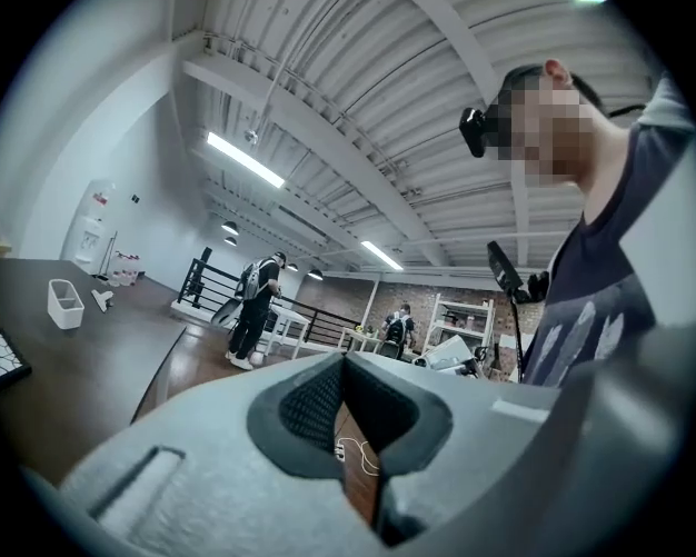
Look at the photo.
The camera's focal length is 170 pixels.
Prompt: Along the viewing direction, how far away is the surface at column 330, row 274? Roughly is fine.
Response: The camera is 580 centimeters from the surface at column 330, row 274.

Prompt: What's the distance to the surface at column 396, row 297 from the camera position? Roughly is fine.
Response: That's 437 centimeters.

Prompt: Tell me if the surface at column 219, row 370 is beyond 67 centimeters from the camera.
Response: Yes.

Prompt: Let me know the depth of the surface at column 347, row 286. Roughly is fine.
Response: Somewhere near 556 centimeters.

